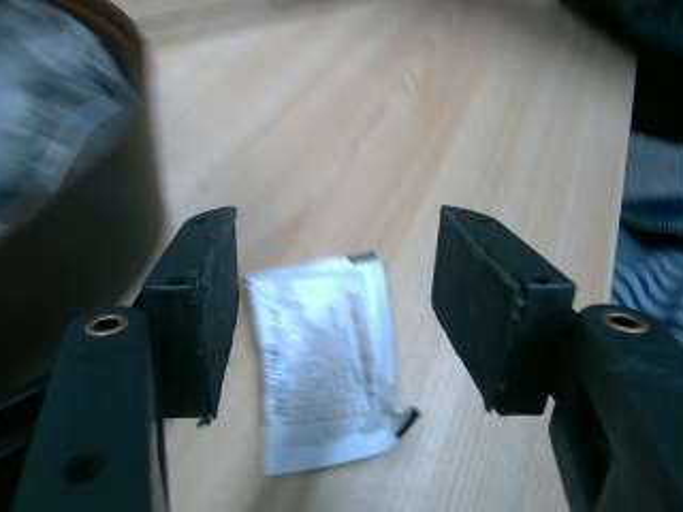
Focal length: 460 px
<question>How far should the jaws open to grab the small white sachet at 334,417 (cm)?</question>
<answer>It measures about 4.3 centimeters.</answer>
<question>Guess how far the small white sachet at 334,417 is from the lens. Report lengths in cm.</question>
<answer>Close to 13.9 centimeters.</answer>
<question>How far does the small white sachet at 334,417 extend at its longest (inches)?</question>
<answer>I make the small white sachet at 334,417 about 2.6 inches.</answer>
